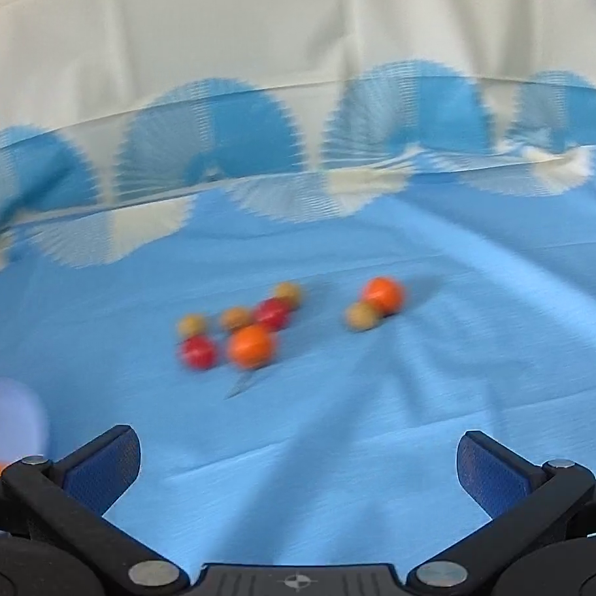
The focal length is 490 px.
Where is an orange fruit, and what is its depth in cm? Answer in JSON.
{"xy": [251, 346], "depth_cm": 40.6}
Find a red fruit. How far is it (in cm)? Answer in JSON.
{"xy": [197, 349], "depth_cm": 42.1}
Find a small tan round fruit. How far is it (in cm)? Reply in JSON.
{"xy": [361, 317], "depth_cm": 43.6}
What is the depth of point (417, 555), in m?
0.272
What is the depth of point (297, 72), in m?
0.618
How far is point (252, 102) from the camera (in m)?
0.628
